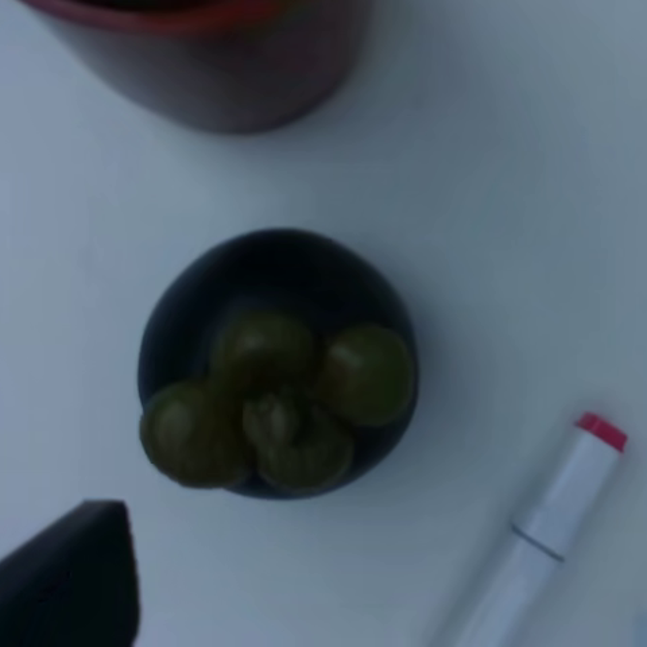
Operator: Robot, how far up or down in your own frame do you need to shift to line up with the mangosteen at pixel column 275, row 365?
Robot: Up: 1mm
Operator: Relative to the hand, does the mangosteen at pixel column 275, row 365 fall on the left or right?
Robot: Left
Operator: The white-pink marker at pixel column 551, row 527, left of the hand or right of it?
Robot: Right
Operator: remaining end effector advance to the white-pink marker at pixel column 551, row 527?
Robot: 99mm
